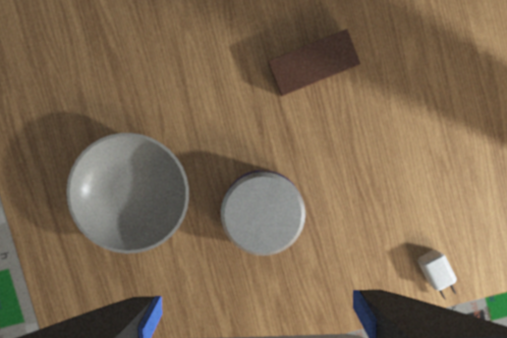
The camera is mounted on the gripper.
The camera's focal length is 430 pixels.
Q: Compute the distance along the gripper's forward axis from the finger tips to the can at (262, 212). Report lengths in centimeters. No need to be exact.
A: Around 28 cm to go.
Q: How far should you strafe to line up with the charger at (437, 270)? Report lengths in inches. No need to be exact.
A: I'd say 8 in to the right.
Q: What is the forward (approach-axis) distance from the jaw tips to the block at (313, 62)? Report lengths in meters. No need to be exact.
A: Looks like 0.29 m.
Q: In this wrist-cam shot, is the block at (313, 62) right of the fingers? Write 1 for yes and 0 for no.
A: 1
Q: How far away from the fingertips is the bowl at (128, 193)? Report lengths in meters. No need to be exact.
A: approx 0.34 m
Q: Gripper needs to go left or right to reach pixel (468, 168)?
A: My answer: right.
